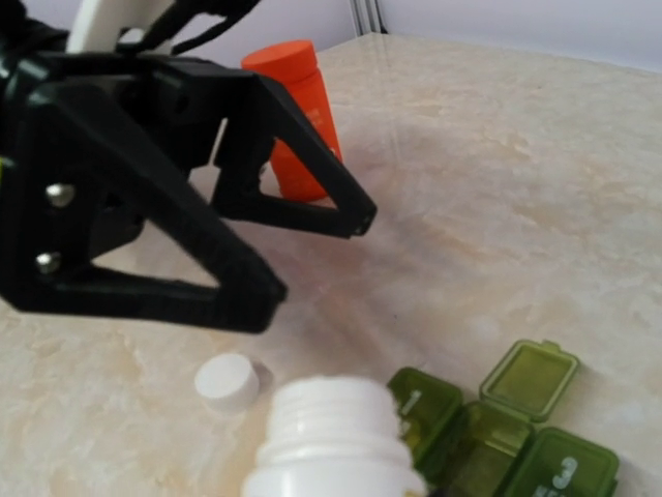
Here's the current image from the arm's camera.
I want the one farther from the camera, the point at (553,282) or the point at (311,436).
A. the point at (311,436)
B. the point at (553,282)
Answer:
B
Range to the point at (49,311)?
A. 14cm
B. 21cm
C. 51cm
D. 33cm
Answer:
A
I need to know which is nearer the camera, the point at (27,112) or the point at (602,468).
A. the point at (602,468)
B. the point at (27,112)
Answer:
B
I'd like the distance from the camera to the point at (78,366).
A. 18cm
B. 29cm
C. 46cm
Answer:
B
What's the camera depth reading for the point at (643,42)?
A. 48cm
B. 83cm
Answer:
A
